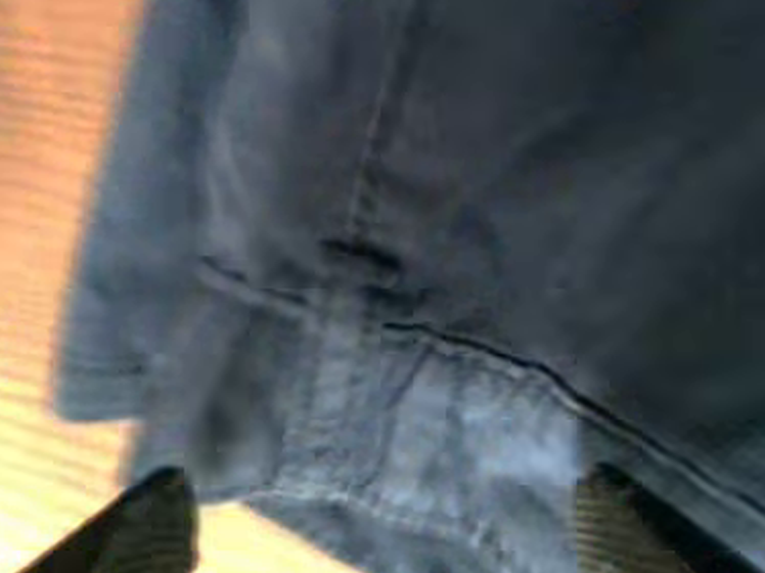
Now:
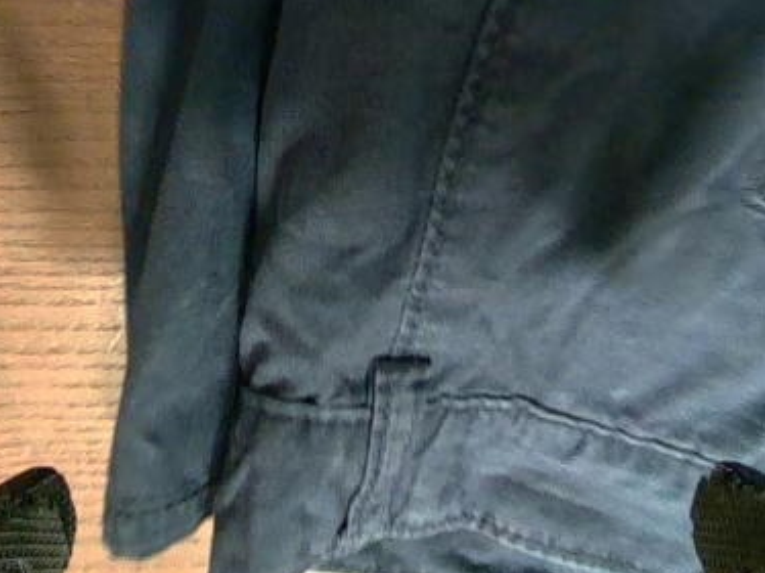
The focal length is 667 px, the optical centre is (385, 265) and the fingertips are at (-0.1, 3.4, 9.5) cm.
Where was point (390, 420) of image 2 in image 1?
[328, 329]
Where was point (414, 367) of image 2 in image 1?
[368, 265]
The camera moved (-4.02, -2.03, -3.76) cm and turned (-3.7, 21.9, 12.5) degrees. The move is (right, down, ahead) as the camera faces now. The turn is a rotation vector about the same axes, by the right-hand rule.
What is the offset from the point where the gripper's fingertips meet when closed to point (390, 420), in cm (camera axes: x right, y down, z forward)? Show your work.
Match in image 1: (328, 329)
Lens distortion: small
With the camera's turn undone = (328, 329) rotated by (3.7, -21.9, -12.5) degrees = (64, 332)
Disparity in x = 64 − 390 = -326 px
Pixels from centre = 64 − 385 = -321 px
Depth = (focal length × move right − pixels from centre × move ahead) / disparity = (667 × (-4.02) − (-321) × (-3.76)) / (-326) = (-2681.34 − 1206.96) / (-326) = -3888.3 / (-326) = 11.9 cm
Right of the camera = (x − centre x) × depth / focal length = (390 − 385) × 11.9 / 667 = 0.1 cm
Down from the camera = (y − centre y) × depth / focal length = (420 − 265) × 11.9 / 667 = 2.8 cm
Offset = (right, down, depth) − fingertips = (0.1, 2.8, 11.9) − (-0.1, 3.4, 9.5) = (0.2, -0.6, 2.4) cm
Would the fingertips close on that exact spot? no
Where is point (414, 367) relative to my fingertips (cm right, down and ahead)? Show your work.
Match in image 1: (368, 265)
Lens distortion: small
With the camera's turn undone = (368, 265) rotated by (3.7, -21.9, -12.5) degrees = (94, 254)
Disparity in x = 94 − 414 = -320 px
Pixels from centre = 94 − 385 = -291 px
Depth = (focal length × move right − pixels from centre × move ahead) / disparity = (667 × (-4.02) − (-291) × (-3.76)) / (-320) = (-2681.34 − 1094.16) / (-320) = -3775.5 / (-320) = 11.8 cm
Right of the camera = (x − centre x) × depth / focal length = (414 − 385) × 11.8 / 667 = 0.5 cm
Down from the camera = (y − centre y) × depth / focal length = (367 − 265) × 11.8 / 667 = 1.8 cm
Offset = (right, down, depth) − fingertips = (0.5, 1.8, 11.8) − (-0.1, 3.4, 9.5) = (0.6, -1.6, 2.3) cm
Would the fingertips close on that exact spot? no
